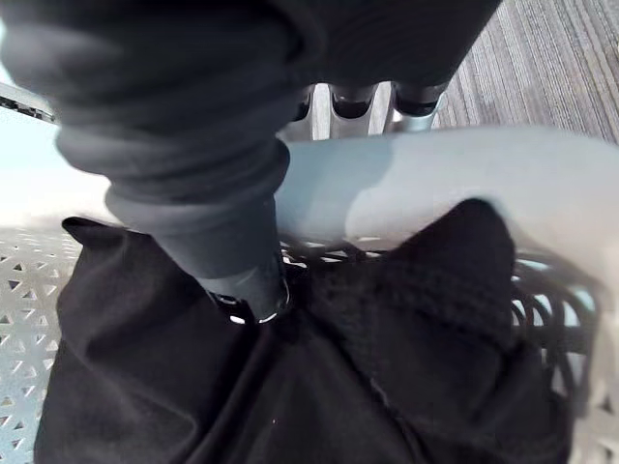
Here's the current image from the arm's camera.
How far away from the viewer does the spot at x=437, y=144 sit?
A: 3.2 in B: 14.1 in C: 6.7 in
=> A
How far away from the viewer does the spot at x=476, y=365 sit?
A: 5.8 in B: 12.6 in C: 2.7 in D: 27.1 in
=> C
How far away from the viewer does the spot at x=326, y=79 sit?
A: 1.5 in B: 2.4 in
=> B
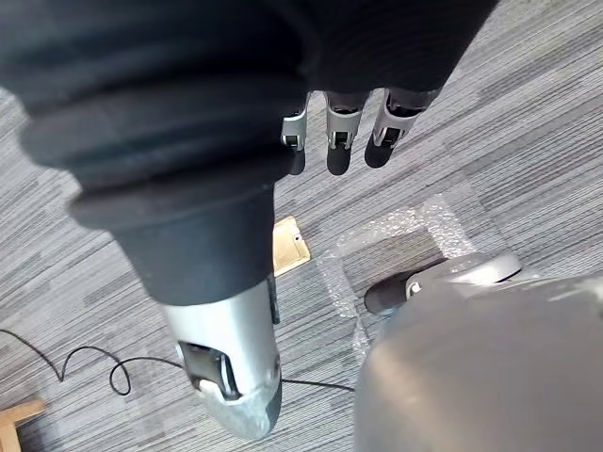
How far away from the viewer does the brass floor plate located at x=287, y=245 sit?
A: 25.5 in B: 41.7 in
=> A
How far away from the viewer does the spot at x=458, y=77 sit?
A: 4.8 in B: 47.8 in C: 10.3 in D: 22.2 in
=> D
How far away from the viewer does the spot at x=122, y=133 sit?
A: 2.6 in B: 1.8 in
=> B
